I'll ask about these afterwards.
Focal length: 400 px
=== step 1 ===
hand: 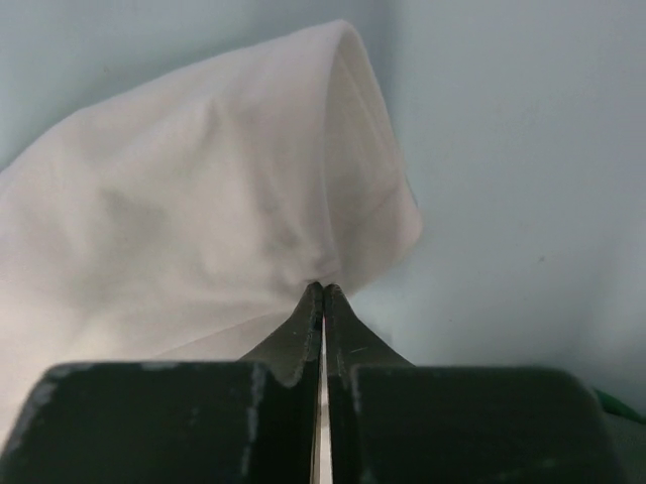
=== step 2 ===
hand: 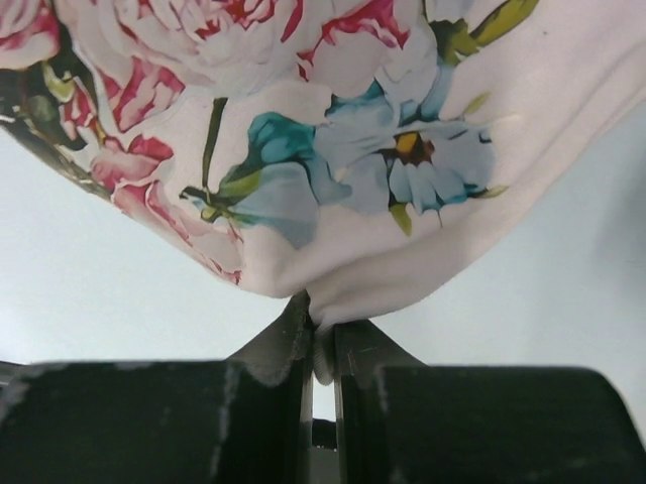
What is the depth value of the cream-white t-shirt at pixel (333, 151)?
103 mm.
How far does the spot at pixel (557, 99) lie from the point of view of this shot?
93 mm.
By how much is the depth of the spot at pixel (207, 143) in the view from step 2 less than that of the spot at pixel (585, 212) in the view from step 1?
28 mm.
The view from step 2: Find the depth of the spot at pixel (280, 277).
117 mm.
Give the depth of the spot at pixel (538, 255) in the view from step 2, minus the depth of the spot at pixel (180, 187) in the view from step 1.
31 mm.
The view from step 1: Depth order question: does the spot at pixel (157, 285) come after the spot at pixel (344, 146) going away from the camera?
Yep.
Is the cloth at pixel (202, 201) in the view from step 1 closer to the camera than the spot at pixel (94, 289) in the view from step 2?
Yep.
